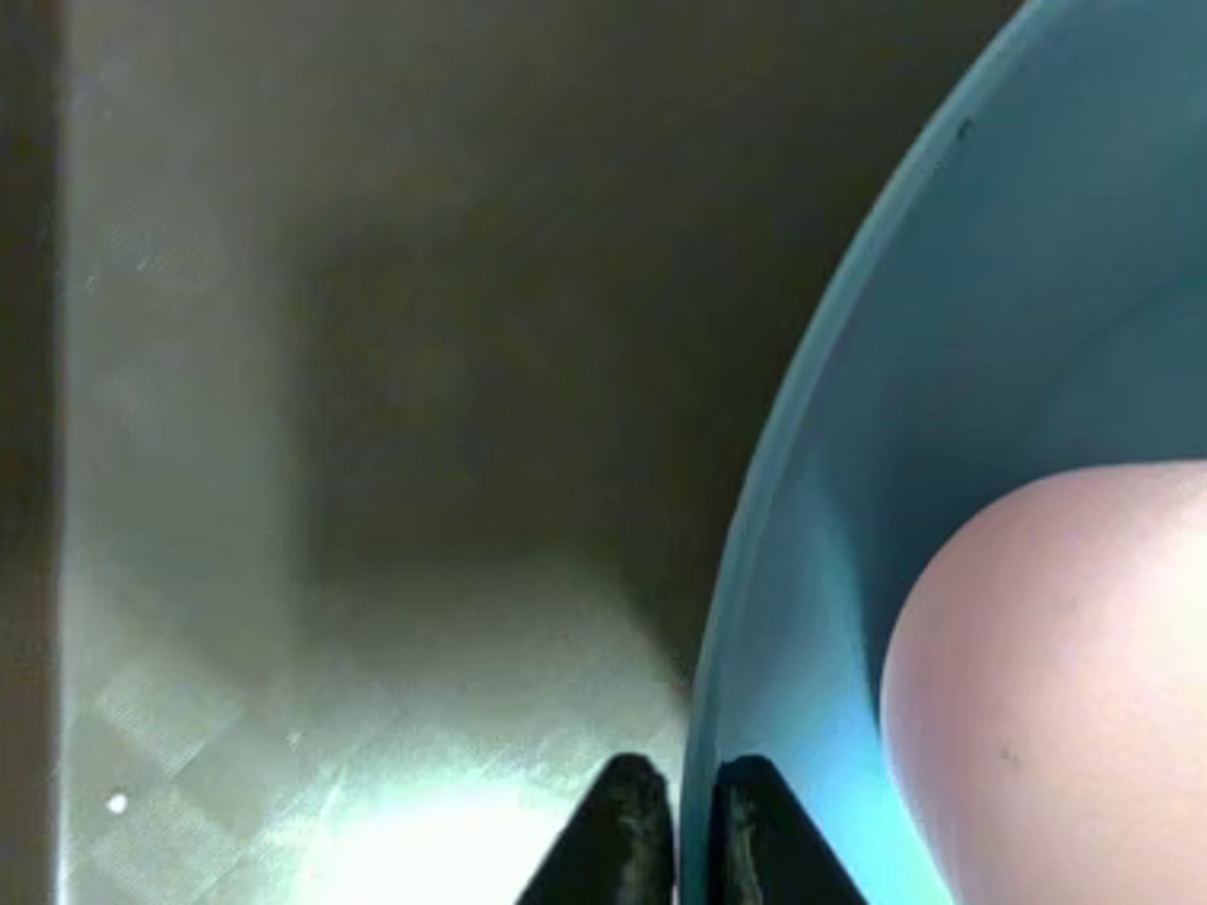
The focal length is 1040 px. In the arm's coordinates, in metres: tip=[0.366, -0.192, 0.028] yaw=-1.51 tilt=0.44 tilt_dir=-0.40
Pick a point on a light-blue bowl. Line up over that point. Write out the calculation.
Light-blue bowl: at (1132, 293)
Where the gripper would land: (614, 699)
Error right in the image ≈ 0.058 m
Error up in the image ≈ 0.051 m
Image right, in the arm's axes = (cos(yaw), sin(yaw)) = (cos(-1.51), sin(-1.51)) = (0.061, -0.998)
Image up, in the arm's axes = (-sin(yaw), cos(yaw)) = (0.998, 0.061)
Move = error right × image right + error up × image up = 0.058 × (0.061, -0.998) + 0.051 × (0.998, 0.061) = (0.054, -0.055) m
Goal = tip + move = (0.366, -0.192) + (0.054, -0.055) = (0.420, -0.247) m
Length of the move = √(0.054² + (-0.055)²) = 0.077 m
Lined up before the move (within 0.02 m)? 0.077 ≥ 0.02, so no
